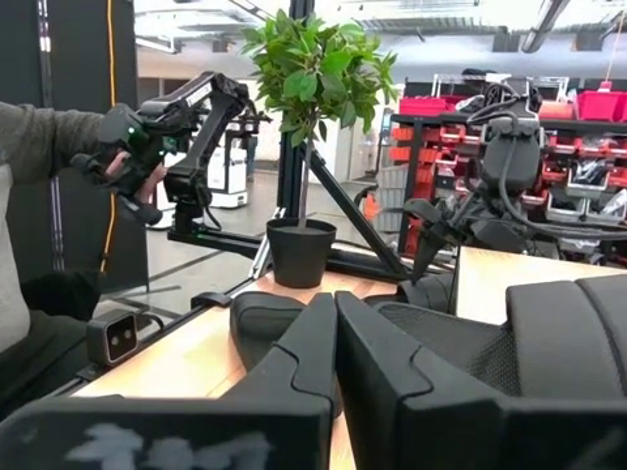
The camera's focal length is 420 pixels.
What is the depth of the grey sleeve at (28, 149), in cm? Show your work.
Real size ~ 12.0 cm
Edge pixels: (24, 181), (34, 109)
Size in pixels = sqrt((34 - 24)**2 + (181 - 109)**2) = 73 px
Distance = focal length * real size / size in pixels = 420 * 12.0 / 73 = 69.0 cm
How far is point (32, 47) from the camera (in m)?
1.71
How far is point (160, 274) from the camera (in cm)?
273.4
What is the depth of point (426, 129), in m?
2.13
